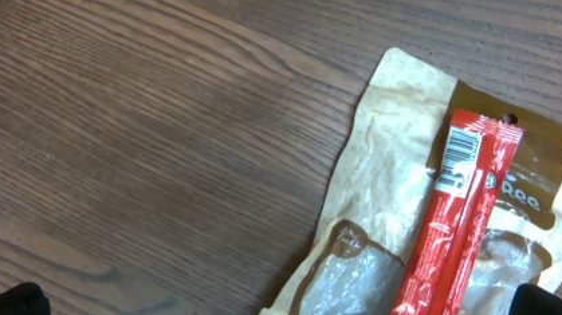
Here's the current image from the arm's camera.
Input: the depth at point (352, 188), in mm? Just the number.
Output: 245
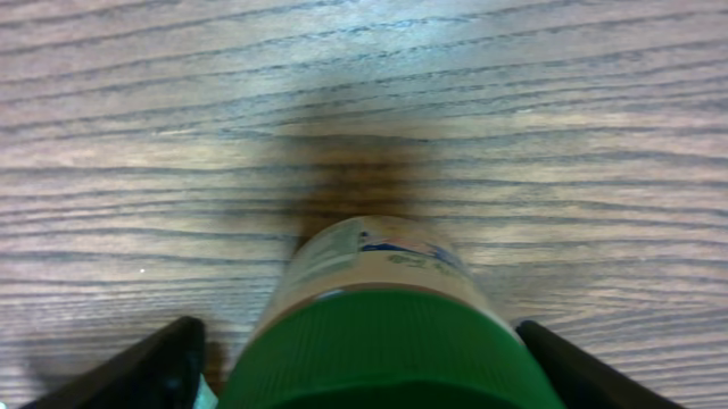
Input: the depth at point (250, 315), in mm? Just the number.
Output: 135
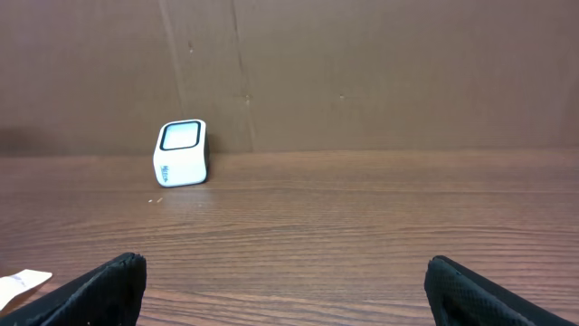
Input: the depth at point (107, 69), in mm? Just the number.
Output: 627
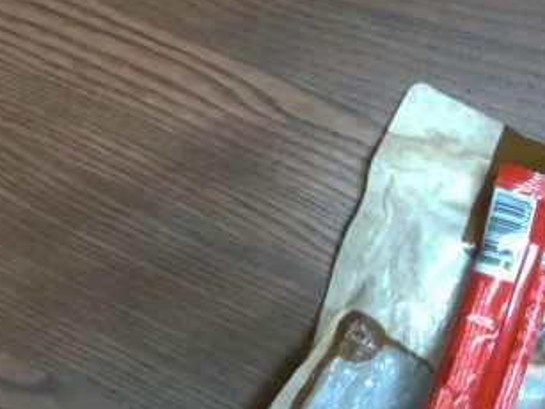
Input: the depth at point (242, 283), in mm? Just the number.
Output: 253
